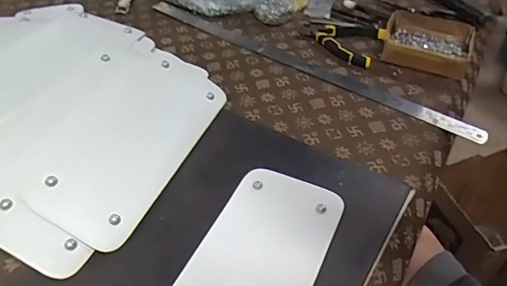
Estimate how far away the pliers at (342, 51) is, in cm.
74.7
